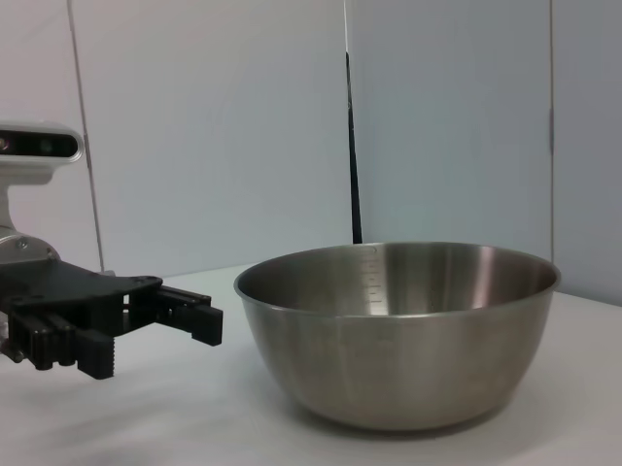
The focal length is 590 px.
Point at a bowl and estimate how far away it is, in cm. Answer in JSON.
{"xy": [394, 335], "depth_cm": 31.9}
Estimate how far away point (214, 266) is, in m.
0.92
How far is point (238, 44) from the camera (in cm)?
88.0
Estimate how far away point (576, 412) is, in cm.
39.3
